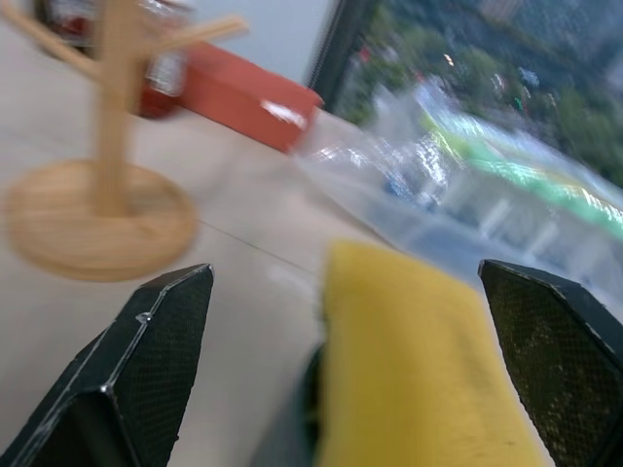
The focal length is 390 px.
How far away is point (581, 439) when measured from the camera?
0.064 meters

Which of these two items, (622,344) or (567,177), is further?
(567,177)

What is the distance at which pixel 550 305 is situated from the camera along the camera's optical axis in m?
0.073

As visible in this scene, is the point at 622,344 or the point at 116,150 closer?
the point at 622,344

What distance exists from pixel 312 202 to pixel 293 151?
0.096 metres

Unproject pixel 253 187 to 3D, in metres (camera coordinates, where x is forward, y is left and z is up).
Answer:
(0.375, 0.052, 0.045)

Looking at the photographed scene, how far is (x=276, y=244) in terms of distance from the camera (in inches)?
12.60

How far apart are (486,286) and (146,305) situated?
0.266 feet

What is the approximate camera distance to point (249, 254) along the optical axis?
299 mm

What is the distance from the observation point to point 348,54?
78.8 centimetres

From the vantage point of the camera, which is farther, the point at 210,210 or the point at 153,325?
the point at 210,210

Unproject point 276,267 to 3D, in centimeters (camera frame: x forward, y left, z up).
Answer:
(29.8, 2.3, -2.6)

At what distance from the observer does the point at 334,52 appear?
0.723 m

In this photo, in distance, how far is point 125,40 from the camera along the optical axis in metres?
0.199

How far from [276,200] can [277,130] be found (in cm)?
11.7

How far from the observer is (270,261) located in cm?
30.1

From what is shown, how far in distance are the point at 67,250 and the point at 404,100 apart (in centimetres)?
34.9

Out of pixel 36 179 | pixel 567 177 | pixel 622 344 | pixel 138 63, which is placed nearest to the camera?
pixel 622 344

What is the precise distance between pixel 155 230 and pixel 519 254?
1.113 feet

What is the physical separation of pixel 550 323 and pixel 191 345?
0.073m

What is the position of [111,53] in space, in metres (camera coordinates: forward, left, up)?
(0.202, 0.104, 0.096)

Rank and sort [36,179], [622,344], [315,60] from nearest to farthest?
[622,344], [36,179], [315,60]

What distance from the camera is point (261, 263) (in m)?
0.295
